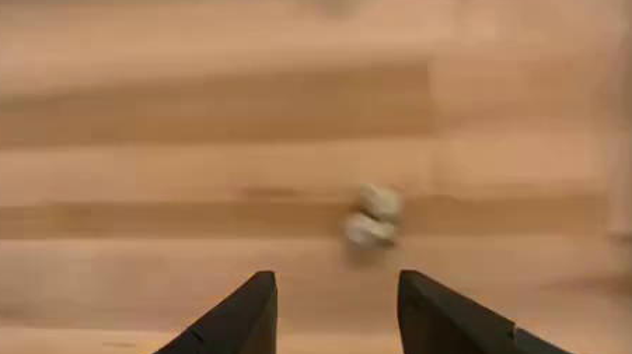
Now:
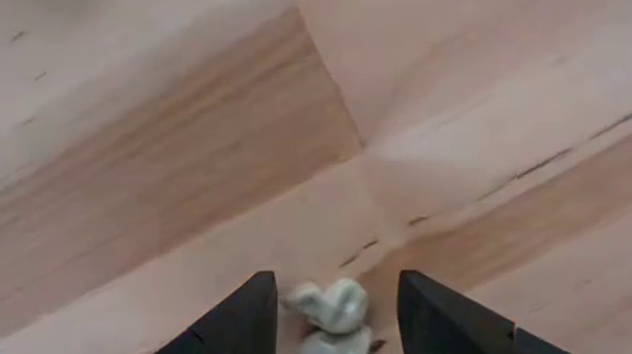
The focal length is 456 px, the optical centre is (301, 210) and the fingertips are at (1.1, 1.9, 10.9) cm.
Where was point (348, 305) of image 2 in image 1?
[388, 205]
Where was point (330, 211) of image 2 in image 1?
[400, 158]
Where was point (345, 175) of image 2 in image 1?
[416, 145]
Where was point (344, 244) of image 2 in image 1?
[394, 177]
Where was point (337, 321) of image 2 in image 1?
[380, 208]
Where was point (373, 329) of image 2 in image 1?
[397, 228]
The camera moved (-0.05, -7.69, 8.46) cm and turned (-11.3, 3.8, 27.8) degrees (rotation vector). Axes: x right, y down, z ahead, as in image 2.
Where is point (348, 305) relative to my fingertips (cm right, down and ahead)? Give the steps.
Same point in image 1: (388, 205)
Lens distortion: small
With the camera's turn undone = (388, 205) rotated by (11.3, -3.8, -27.8) degrees = (326, 84)
Parallax in y = 84 − 305 = -221 px
Pixels from centre = 84 − 210 = -126 px
Depth = (focal length × move down − pixels from centre × move ahead) ÷ parallax = (456 × (-7.69) − (-126) × 8.46) ÷ (-221) = (-3506.64 − (-1065.96)) ÷ (-221) = -2440.68 ÷ (-221) = 11.0 cm
Right of the camera = (x − centre x) × depth ÷ focal length = (348 − 301) × 11.0 ÷ 456 = 1.1 cm
Down from the camera = (y − centre y) × depth ÷ focal length = (305 − 210) × 11.0 ÷ 456 = 2.3 cm
Offset = (right, down, depth) − fingertips = (1.1, 2.3, 11.0) − (1.1, 1.9, 10.9) = (0.0, 0.4, 0.1) cm
Between the fingers? yes
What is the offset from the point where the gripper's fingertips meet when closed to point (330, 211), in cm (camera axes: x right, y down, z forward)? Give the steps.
Same point in image 1: (400, 158)
Lens distortion: small
With the camera's turn undone = (400, 158) rotated by (11.3, -3.8, -27.8) degrees = (315, 33)
Parallax in y = 33 − 211 = -178 px
Pixels from centre = 33 − 210 = -177 px
Depth = (focal length × move down − pixels from centre × move ahead) ÷ parallax = (456 × (-7.69) − (-177) × 8.46) ÷ (-178) = (-3506.64 − (-1497.42)) ÷ (-178) = -2009.22 ÷ (-178) = 11.3 cm
Right of the camera = (x − centre x) × depth ÷ focal length = (330 − 301) × 11.3 ÷ 456 = 0.7 cm
Down from the camera = (y − centre y) × depth ÷ focal length = (211 − 210) × 11.3 ÷ 456 = 0.0 cm
Offset = (right, down, depth) − fingertips = (0.7, 0.0, 11.3) − (1.1, 1.9, 10.9) = (-0.4, -1.9, 0.4) cm
Between the fingers? maybe
